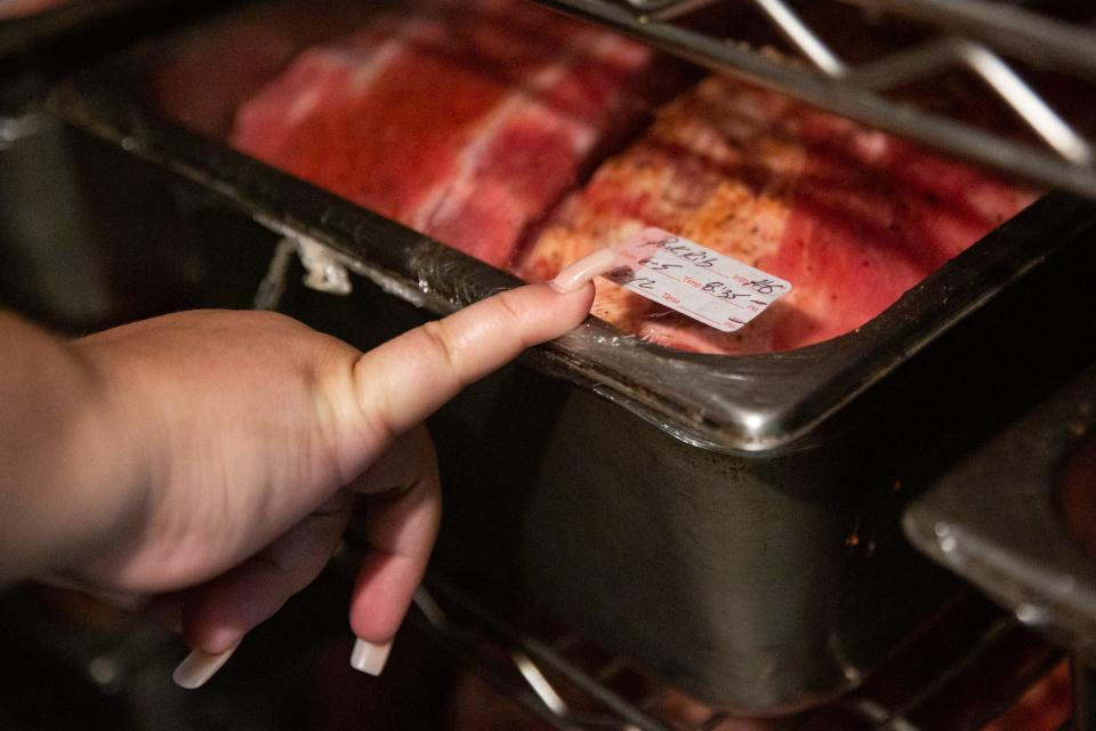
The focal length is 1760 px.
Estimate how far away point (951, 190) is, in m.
0.596
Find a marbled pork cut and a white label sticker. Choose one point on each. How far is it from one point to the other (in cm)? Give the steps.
Marbled pork cut: at (778, 214), depth: about 58.7 cm
White label sticker: at (694, 279), depth: about 51.7 cm
Gap in the image plane: about 4.2 cm
Depth gap = 58.7 - 51.7 = 7.0 cm
Distance = sqrt(gap in the image plane^2 + depth gap^2) = sqrt(4.2^2 + 7.0^2) = 8.2 cm
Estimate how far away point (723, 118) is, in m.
0.647
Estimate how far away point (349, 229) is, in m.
0.557
